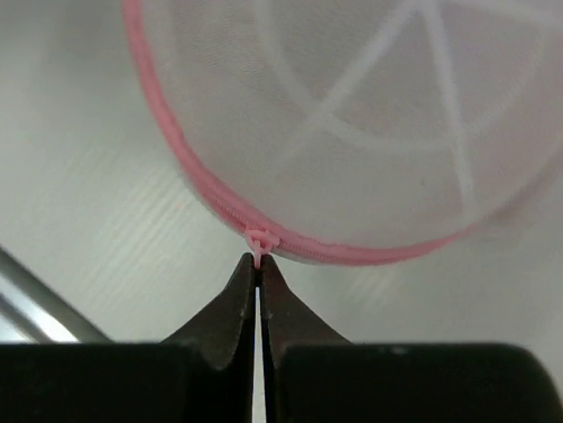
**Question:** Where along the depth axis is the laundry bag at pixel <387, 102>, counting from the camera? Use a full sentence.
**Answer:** The range from the camera to the laundry bag at pixel <387, 102> is 21.7 cm.

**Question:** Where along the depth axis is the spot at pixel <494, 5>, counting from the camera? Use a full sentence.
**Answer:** The range from the camera to the spot at pixel <494, 5> is 21.3 cm.

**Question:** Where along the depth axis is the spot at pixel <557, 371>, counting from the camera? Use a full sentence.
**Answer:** The range from the camera to the spot at pixel <557, 371> is 21.7 cm.

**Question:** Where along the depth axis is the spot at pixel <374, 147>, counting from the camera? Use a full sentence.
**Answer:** The range from the camera to the spot at pixel <374, 147> is 21.9 cm.

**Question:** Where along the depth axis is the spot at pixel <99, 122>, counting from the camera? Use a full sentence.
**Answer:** The range from the camera to the spot at pixel <99, 122> is 23.2 cm.

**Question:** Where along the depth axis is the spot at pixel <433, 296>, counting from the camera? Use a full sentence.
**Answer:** The range from the camera to the spot at pixel <433, 296> is 22.1 cm.

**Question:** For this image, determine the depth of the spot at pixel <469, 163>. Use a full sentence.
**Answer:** The spot at pixel <469, 163> sits 21.8 cm from the camera.

